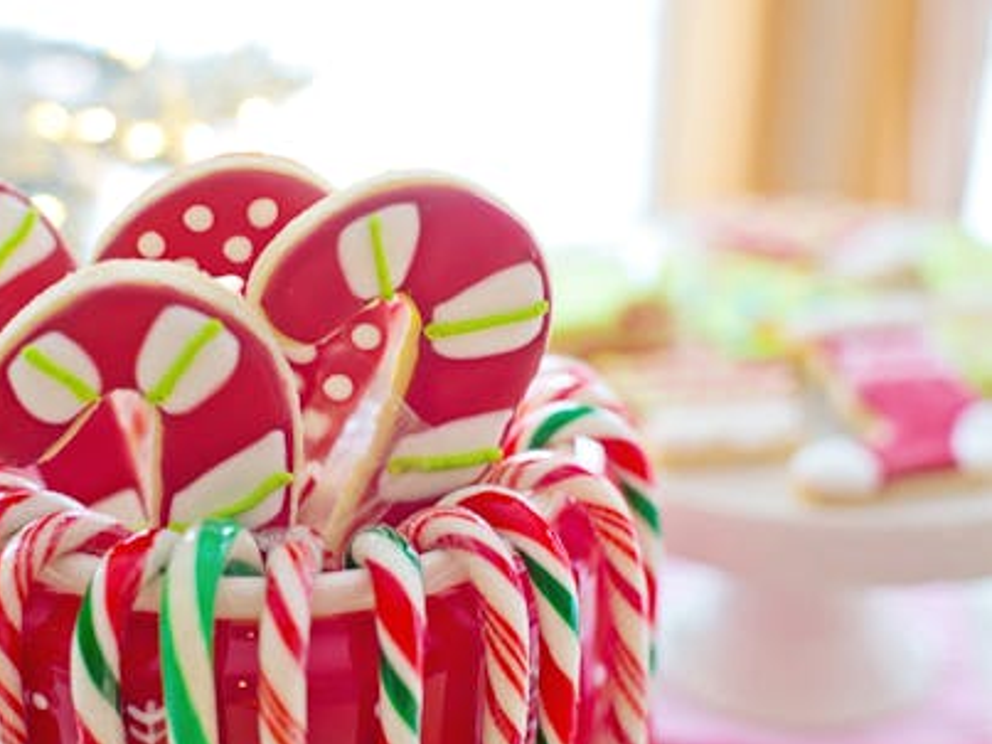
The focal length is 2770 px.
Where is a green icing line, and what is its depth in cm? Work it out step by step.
Location: (486, 321)
Endpoints: (424, 333), (547, 306)
Span in the image = √((547 − 424)² + (333 − 306)²) = 126 px
True span ≈ 2.7 cm
Distance from the camera = focal length × true span / span in the image = 2770 × 2.7 / 126 = 59.4 cm
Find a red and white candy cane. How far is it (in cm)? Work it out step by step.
Location: (424, 338)
Endpoints: (395, 516), (414, 176)
Span in the image = √((414 − 395)² + (516 − 176)²) = 341 px
True span ≈ 7.3 cm
Distance from the camera = focal length × true span / span in the image = 2770 × 7.3 / 341 = 59.3 cm
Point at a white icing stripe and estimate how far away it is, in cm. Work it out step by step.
Location: (237, 486)
Endpoints: (171, 521), (289, 459)
Span in the image = √((289 − 171)² + (521 − 459)²) = 133 px
True span ≈ 2.8 cm
Distance from the camera = focal length × true span / span in the image = 2770 × 2.8 / 133 = 58.3 cm
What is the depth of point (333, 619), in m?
0.579
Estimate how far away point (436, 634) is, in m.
0.587
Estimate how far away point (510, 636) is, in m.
0.585
